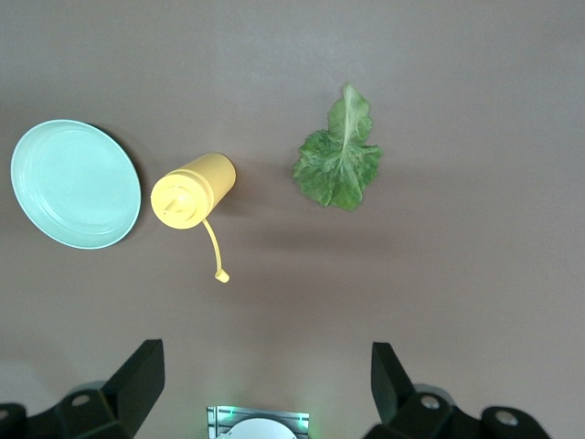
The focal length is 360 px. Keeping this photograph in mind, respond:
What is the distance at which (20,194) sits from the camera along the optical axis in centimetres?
53.9

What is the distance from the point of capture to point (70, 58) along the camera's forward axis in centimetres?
49.5

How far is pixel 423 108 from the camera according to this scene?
19.17 inches

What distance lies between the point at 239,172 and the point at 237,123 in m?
0.072

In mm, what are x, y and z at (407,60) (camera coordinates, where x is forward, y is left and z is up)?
(469, -150, 214)

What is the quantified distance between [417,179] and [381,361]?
0.431 metres

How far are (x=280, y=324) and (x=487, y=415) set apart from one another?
0.536 meters

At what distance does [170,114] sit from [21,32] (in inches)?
8.96

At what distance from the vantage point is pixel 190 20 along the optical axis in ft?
1.542

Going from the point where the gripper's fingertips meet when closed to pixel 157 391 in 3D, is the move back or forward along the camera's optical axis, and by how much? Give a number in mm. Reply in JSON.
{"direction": "back", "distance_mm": 23}

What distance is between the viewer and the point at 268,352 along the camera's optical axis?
2.074 ft

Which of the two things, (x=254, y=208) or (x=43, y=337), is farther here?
(x=43, y=337)

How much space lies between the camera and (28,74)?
0.505 metres

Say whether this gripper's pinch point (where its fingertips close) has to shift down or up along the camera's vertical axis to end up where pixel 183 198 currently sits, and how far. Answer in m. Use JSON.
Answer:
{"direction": "up", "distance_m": 0.084}

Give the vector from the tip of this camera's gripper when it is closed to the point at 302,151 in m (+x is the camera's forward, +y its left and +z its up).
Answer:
(0.339, -0.021, 0.159)

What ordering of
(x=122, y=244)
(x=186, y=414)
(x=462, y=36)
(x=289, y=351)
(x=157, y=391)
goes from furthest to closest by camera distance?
(x=186, y=414), (x=289, y=351), (x=122, y=244), (x=462, y=36), (x=157, y=391)

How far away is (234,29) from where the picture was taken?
0.470 meters

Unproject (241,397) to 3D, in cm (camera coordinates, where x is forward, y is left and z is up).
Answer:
(66.8, 10.1, -33.5)

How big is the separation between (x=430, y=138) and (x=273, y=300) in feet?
1.156

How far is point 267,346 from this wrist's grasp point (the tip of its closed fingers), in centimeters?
49.3

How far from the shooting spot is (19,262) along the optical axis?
604mm

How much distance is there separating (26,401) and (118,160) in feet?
1.823

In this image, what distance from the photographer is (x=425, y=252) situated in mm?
554

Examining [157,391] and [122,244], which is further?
[122,244]

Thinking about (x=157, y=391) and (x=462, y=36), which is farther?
(x=462, y=36)

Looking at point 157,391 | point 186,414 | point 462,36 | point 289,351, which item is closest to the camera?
point 157,391

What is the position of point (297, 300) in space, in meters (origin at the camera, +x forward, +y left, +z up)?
(0.595, -0.005, -0.133)
